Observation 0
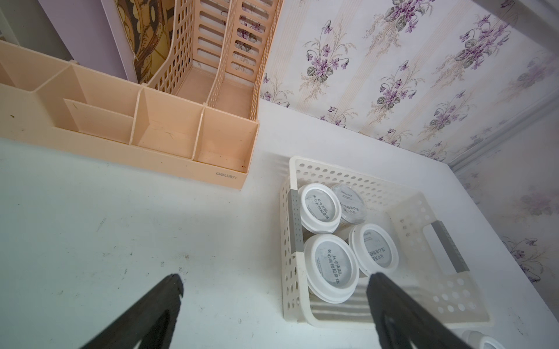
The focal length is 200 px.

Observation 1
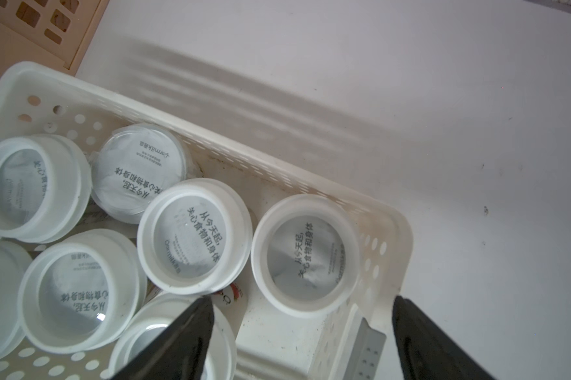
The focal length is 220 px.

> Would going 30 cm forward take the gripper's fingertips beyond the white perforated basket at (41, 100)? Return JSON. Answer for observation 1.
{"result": true}
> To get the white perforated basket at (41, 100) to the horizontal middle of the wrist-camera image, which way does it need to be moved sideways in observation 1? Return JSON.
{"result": "right"}
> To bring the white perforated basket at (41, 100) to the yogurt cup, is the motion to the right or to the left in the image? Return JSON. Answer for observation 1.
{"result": "right"}
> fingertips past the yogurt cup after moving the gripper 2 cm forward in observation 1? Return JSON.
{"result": false}
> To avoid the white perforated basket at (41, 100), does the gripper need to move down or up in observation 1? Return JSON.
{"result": "down"}
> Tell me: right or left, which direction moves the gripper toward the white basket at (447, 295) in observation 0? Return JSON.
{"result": "right"}
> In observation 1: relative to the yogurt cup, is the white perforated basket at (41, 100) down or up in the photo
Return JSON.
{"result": "up"}
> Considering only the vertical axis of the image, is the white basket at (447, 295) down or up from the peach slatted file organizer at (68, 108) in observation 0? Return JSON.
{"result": "down"}
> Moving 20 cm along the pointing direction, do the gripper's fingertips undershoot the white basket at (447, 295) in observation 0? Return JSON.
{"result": false}
